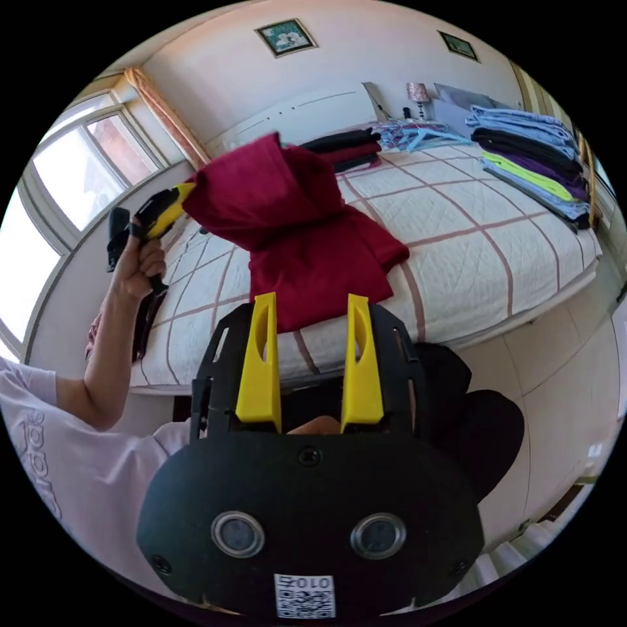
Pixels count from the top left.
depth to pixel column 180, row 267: 618 mm
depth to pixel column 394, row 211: 329 mm
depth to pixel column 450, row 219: 268 mm
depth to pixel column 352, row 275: 270 mm
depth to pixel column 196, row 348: 354 mm
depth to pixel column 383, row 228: 312 mm
